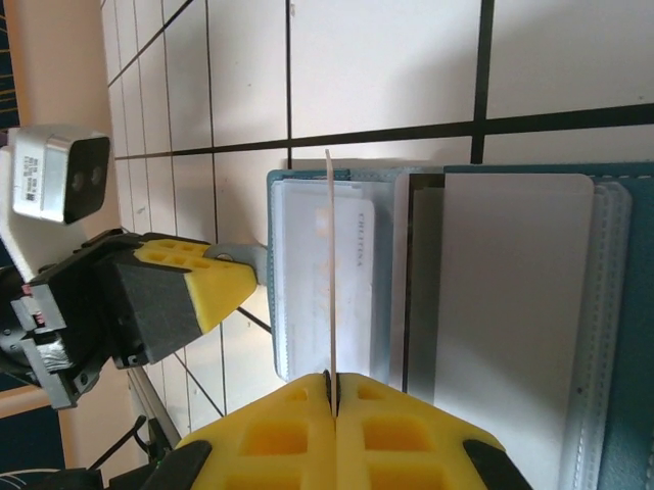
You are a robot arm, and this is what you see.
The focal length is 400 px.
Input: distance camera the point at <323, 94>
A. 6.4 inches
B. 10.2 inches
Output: A
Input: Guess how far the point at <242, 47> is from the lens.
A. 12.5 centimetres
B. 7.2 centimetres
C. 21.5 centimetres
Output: C
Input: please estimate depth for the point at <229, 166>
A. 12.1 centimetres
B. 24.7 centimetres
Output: B
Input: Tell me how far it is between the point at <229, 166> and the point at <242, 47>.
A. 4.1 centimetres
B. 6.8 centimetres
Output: B
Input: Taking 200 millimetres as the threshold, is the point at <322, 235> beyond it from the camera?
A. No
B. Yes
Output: A
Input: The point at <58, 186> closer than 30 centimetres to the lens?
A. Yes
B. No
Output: A
